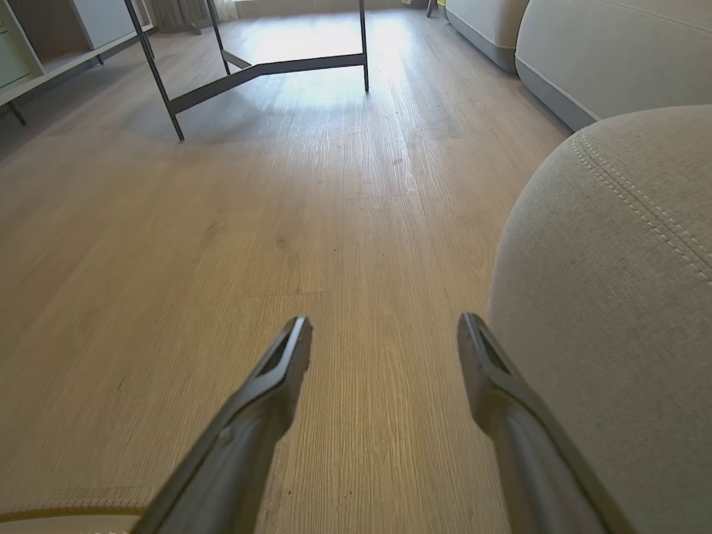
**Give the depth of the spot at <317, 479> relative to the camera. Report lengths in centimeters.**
Approx. 41.2 cm.

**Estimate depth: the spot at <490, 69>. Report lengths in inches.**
Approx. 55.8 in.

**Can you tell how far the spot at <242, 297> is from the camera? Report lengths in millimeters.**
Approx. 642 mm.

